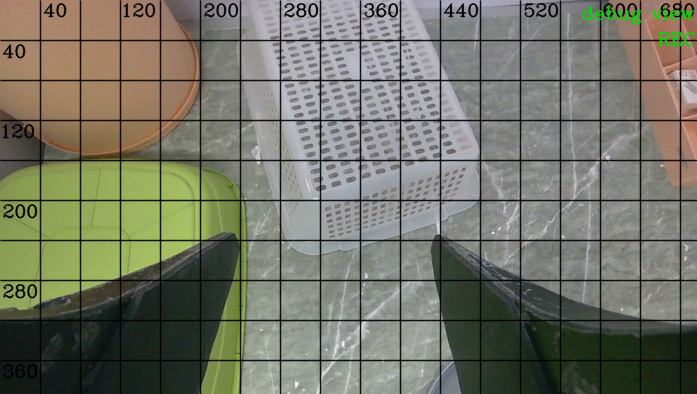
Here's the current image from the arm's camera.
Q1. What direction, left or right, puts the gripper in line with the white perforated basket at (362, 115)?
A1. right

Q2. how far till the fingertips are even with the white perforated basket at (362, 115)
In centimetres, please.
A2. 23.2 centimetres

